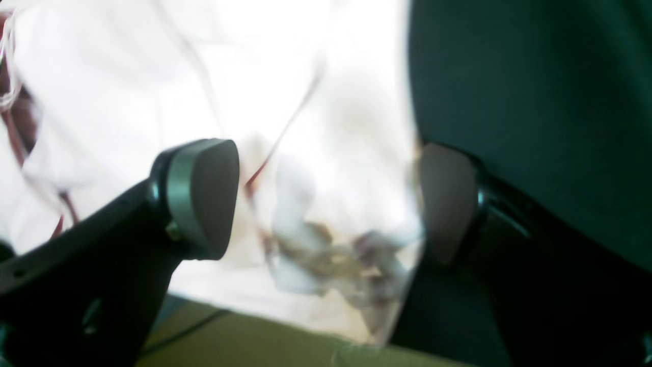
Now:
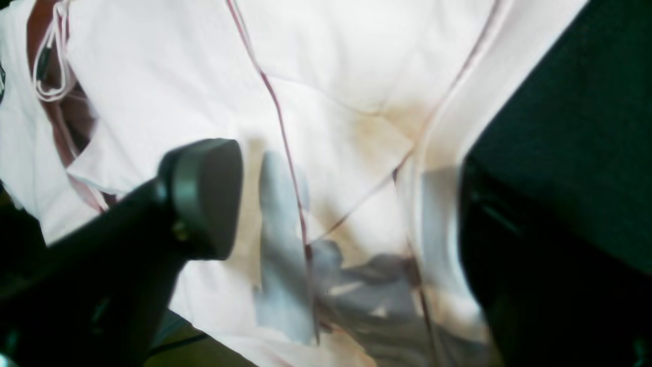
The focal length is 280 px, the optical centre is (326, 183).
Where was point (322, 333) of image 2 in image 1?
[273, 254]
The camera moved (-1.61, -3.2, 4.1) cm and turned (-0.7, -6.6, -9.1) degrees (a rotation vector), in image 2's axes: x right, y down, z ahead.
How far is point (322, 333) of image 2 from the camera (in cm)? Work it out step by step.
Same point in image 1: (273, 254)
Lens distortion: small
Without the rotation = (273, 254) rotated by (0.7, 6.6, 9.1) degrees = (296, 243)
Disparity in y = 243 - 333 = -90 px
Pixels from centre = 243 - 183 = 60 px
Depth = (focal length * move down - pixels from centre * move ahead) / disparity = (280 * (-3.2) - 60 * 4.1) / (-90) = (-896 - 246) / (-90) = -1142 / (-90) = 12.7 cm
